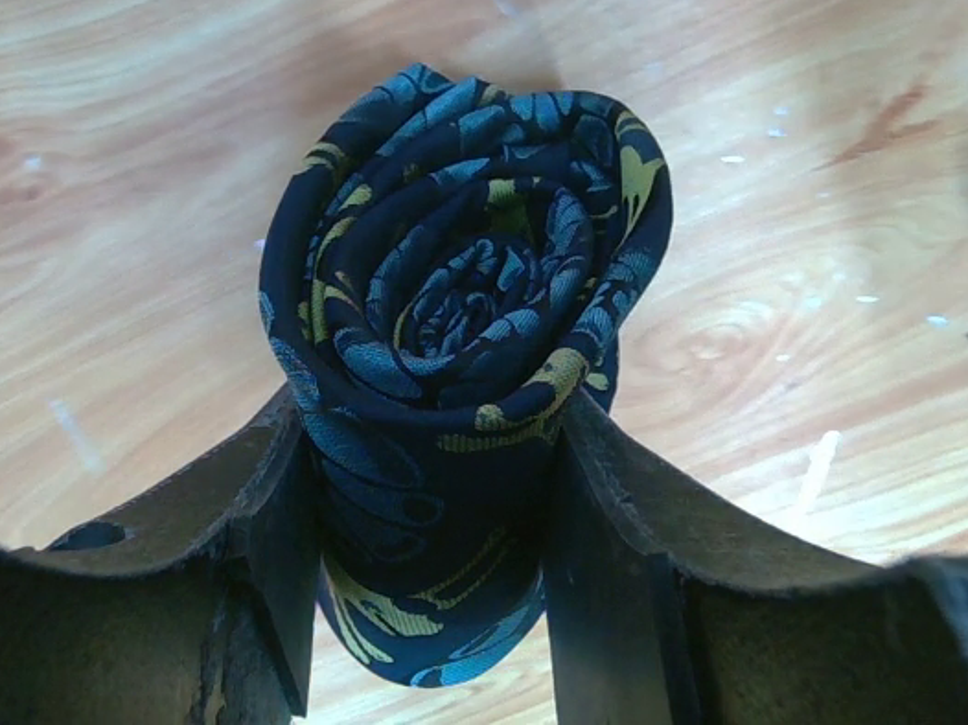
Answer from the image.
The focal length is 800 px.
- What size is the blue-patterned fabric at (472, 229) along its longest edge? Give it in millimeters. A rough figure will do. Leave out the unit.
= 98
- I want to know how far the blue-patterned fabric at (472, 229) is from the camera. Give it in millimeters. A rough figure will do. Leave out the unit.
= 136
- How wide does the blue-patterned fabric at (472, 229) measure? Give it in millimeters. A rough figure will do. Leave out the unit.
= 43
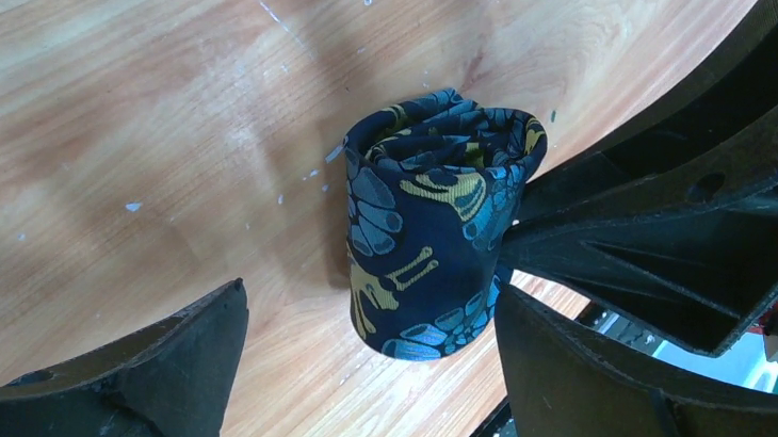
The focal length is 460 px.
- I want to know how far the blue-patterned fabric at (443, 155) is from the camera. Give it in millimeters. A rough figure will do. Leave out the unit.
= 165
